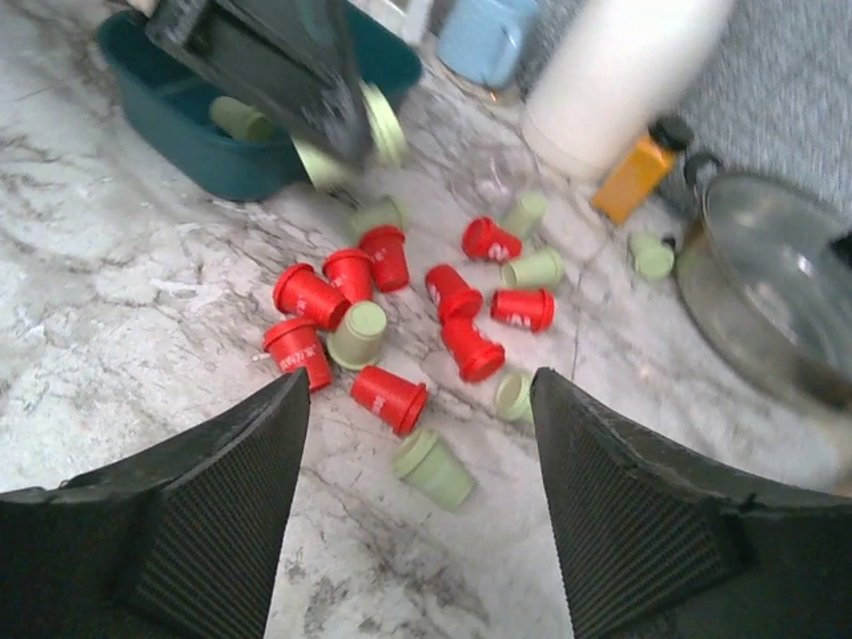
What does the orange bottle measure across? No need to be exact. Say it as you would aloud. four centimetres
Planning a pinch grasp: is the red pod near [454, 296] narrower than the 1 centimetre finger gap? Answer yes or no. no
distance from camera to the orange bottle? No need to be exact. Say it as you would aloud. forty-nine centimetres
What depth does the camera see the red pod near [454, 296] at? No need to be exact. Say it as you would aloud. thirty-seven centimetres
